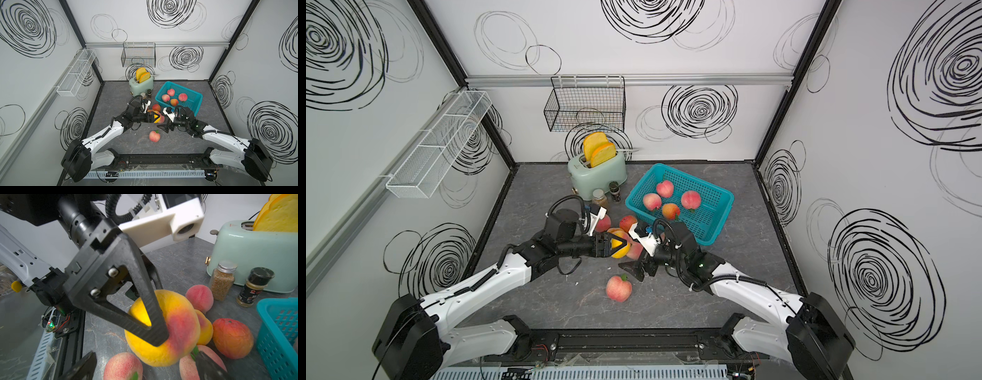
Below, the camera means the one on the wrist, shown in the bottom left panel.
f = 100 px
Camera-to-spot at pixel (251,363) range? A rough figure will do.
I'd say 22 cm.

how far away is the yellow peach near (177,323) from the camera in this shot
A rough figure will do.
It's 9 cm away.

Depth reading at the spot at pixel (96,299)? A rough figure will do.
The camera is 8 cm from the spot at pixel (96,299).

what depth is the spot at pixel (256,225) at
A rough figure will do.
27 cm.

